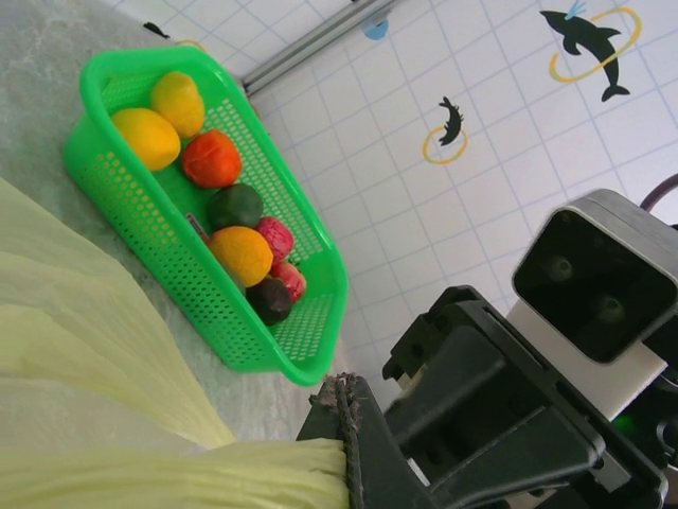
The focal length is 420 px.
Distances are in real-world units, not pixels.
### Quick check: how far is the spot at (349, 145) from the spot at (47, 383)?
~64.7 centimetres

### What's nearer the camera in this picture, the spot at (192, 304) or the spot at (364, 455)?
The spot at (364, 455)

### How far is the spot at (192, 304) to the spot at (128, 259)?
~7.6 centimetres

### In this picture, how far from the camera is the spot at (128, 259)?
~40.7 centimetres

